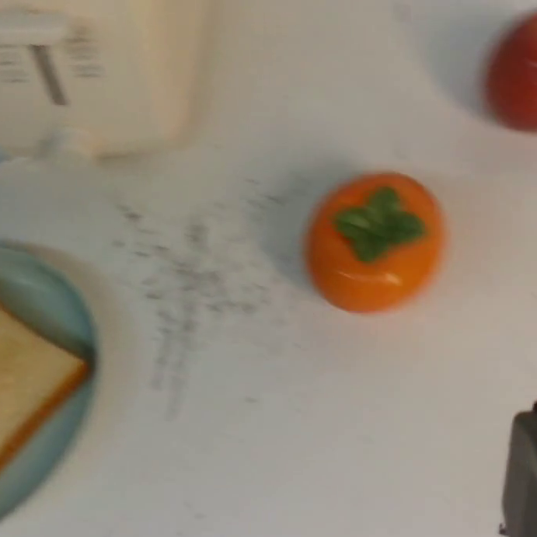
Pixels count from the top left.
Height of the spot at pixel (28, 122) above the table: 6.7 cm
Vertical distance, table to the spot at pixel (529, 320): 0.0 cm
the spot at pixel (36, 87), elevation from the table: 9.6 cm
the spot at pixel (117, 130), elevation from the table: 5.4 cm
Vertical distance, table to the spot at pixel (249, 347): 0.0 cm
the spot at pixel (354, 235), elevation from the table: 5.7 cm
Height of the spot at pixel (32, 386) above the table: 2.4 cm
